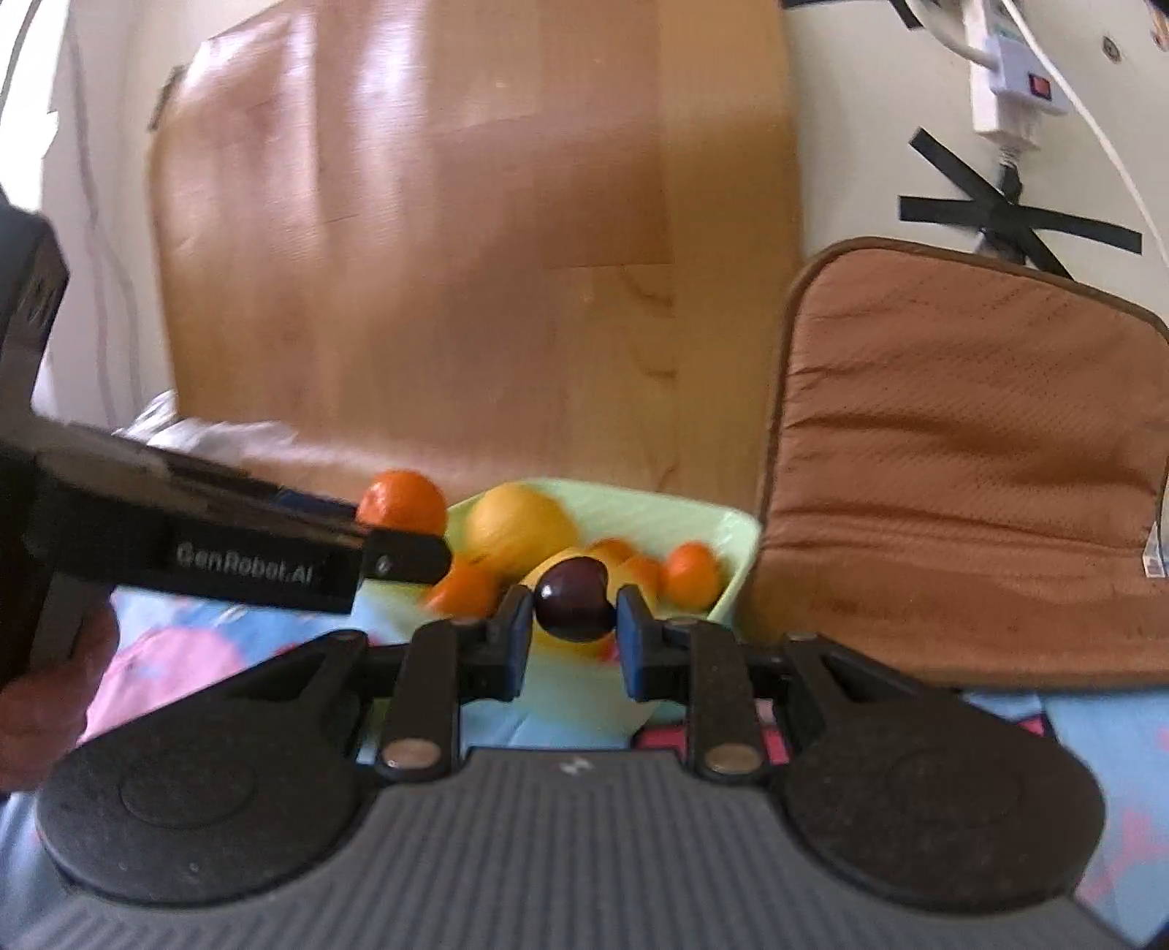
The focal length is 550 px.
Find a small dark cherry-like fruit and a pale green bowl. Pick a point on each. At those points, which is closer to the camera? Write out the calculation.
Small dark cherry-like fruit: pixel (574, 608), depth ≈ 14.0 cm
Pale green bowl: pixel (574, 690), depth ≈ 19.0 cm
Depths: 14.0 < 19.0
Answer: small dark cherry-like fruit
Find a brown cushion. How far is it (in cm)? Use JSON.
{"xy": [964, 483], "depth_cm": 31.4}
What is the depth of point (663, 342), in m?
0.379
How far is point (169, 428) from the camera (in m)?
0.446
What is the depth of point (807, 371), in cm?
34.1
